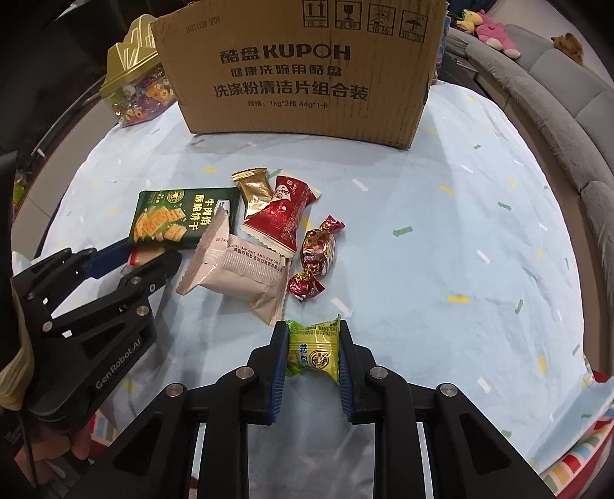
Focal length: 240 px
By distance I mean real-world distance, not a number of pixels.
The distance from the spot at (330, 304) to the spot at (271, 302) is 35mm.
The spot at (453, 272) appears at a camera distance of 141mm.
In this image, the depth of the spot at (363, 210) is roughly 164mm.
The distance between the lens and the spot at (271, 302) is 131mm.
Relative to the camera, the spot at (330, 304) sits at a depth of 138mm.
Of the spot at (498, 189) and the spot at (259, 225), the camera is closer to the spot at (259, 225).
